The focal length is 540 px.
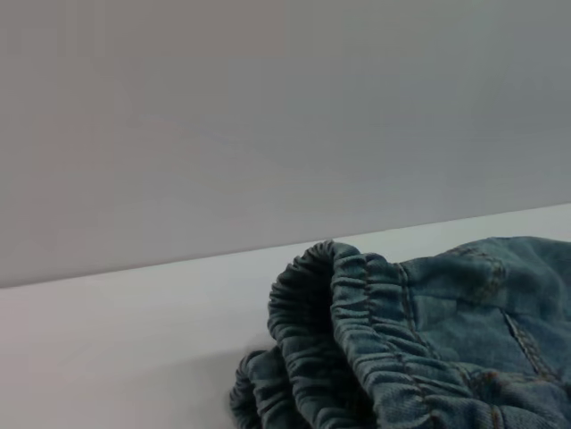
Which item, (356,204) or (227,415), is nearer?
(227,415)

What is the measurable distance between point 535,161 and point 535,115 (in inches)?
1.77

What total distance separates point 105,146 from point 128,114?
0.02 metres

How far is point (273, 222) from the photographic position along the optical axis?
0.38 meters

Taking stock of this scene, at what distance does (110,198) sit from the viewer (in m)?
0.32

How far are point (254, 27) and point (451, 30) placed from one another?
0.14 meters

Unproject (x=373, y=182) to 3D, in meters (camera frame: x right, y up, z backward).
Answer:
(0.067, 0.026, -0.398)

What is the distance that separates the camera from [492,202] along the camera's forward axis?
18.28 inches

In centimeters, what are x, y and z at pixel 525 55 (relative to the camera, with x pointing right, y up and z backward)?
(17.4, 11.7, -39.4)

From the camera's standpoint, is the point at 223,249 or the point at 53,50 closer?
the point at 53,50

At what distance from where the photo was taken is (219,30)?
11.72 inches

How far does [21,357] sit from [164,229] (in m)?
0.11

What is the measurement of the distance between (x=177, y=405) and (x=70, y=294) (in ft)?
0.35

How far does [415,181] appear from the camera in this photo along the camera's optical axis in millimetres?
414

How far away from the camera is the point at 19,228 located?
0.31 m

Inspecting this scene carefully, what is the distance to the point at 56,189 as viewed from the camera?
30.5 cm

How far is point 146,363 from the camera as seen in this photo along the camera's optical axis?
0.919 ft

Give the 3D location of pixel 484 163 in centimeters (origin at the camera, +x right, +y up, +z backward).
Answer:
(16.0, 4.4, -43.4)

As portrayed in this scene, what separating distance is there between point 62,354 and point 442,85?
29.1 centimetres

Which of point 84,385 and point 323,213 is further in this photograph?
point 323,213

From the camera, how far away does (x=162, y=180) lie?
0.33m
